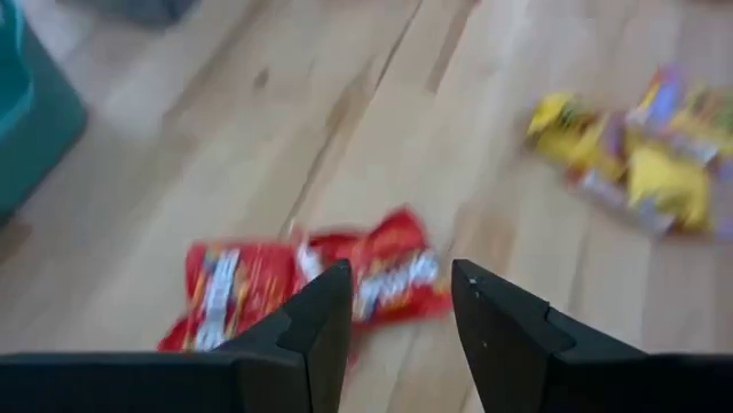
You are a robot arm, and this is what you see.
Looking down the gripper's axis, the fingertips are behind the teal bin at (41, 108) by 13 centimeters.
In this image, the teal bin at (41, 108) sits on the gripper's left.
For the fingers to point right at the teal bin at (41, 108), the wrist-cam view says move up.
